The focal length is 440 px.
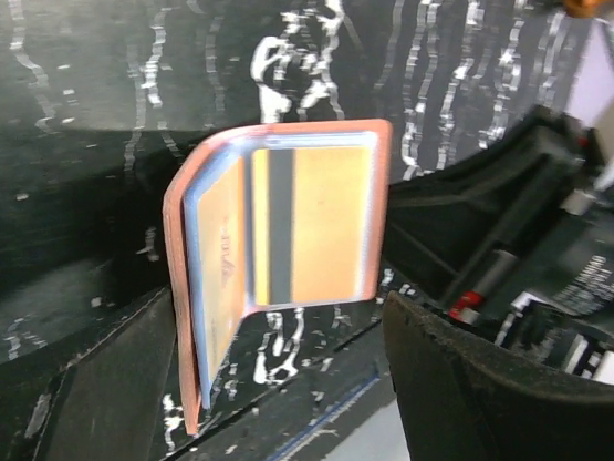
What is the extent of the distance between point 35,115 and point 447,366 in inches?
5.45

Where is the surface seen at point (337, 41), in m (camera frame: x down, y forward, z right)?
(-0.096, 0.225, 0.016)

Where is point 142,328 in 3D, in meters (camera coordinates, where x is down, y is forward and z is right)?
(0.025, 0.108, -0.042)

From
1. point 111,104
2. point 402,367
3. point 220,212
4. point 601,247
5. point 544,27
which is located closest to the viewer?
point 402,367

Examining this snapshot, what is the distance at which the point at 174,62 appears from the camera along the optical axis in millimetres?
162

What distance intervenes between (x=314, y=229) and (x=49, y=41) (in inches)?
5.21

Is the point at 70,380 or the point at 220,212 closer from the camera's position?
the point at 70,380

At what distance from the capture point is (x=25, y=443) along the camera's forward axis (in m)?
0.059

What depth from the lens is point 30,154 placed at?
13.5cm

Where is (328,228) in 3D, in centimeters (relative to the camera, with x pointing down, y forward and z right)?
(-0.1, 21.6, 1.0)

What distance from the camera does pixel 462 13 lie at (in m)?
0.308

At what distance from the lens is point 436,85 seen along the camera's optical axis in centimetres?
31.3

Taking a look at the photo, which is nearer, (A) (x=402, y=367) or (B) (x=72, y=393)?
(B) (x=72, y=393)

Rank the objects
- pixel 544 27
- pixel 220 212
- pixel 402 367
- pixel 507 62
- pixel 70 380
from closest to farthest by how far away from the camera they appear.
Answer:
1. pixel 70 380
2. pixel 402 367
3. pixel 220 212
4. pixel 507 62
5. pixel 544 27

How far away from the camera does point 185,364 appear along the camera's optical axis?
158 mm

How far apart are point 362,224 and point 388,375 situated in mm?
270

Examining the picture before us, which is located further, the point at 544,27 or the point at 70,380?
the point at 544,27

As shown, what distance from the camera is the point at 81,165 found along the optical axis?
0.149 meters

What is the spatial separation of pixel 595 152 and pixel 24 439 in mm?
215

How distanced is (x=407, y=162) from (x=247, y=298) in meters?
0.164

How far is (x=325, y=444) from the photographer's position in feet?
1.250

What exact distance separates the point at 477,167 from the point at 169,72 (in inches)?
5.92

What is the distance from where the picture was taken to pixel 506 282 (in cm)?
20.7
